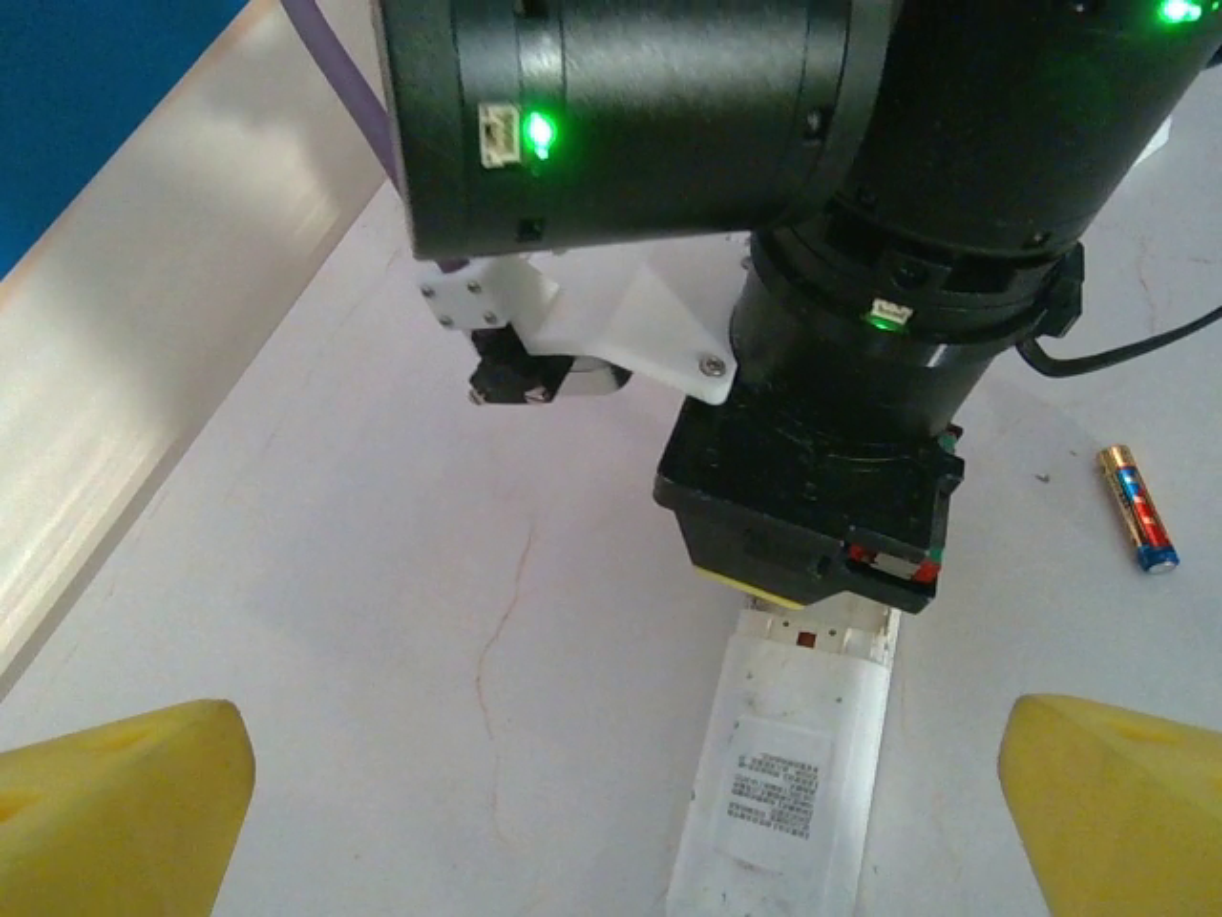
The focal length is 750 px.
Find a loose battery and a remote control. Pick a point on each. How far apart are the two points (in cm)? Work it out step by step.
Loose battery: pixel (1137, 507), depth ≈ 23.6 cm
Remote control: pixel (783, 765), depth ≈ 23.5 cm
Offset across the image ≈ 13.9 cm
Depth offset = 23.6 - 23.5 = 0.1 cm
Distance = √(offset across the image² + depth offset²) = √(13.9² + 0.1²) = 13.9 cm
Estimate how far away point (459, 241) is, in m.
0.094
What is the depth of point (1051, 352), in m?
0.280
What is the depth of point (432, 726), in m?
0.310
